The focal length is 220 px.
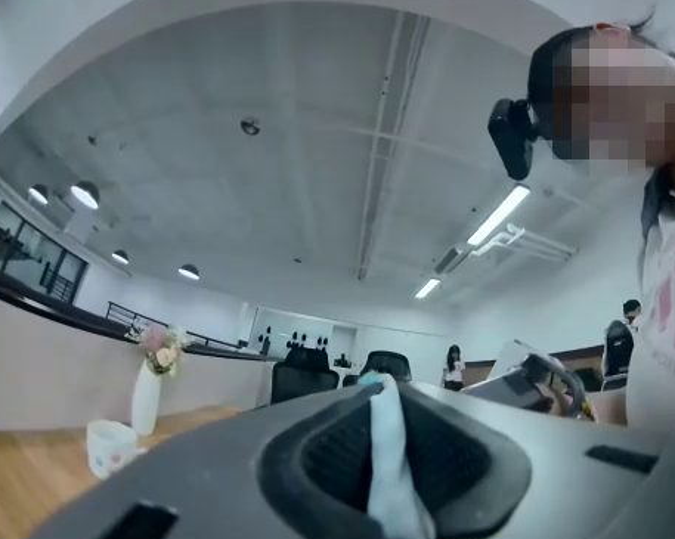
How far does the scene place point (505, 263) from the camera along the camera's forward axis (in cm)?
342.0

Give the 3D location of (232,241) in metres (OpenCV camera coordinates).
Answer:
(-2.580, -0.685, 5.412)

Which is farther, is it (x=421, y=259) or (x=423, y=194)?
(x=421, y=259)

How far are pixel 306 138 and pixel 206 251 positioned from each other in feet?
14.202

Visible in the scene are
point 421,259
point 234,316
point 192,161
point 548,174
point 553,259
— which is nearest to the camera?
point 548,174

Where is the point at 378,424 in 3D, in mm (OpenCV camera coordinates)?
(17, 72, 89)

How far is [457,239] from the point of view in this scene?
142.43 inches

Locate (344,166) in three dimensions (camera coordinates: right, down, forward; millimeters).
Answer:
(71, -1475, 3049)

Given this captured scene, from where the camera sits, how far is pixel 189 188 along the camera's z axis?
13.895 ft

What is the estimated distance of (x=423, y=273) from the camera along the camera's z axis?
501.8 centimetres

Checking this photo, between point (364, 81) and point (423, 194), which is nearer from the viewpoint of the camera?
point (364, 81)

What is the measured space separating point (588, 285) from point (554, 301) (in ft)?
2.087

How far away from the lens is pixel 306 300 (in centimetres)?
528.4

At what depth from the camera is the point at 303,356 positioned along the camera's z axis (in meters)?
1.714

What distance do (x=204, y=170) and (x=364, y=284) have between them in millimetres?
4155

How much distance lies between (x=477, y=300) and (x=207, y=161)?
615.1 cm

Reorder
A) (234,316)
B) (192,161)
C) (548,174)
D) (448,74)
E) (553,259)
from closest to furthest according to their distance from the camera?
(448,74), (548,174), (553,259), (192,161), (234,316)

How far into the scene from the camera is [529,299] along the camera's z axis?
2.919m

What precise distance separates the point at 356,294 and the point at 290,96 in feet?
13.788

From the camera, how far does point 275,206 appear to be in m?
4.114

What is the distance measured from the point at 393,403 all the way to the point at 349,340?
5.160m

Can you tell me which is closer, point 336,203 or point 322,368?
point 322,368

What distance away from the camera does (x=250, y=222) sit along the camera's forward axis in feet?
15.743
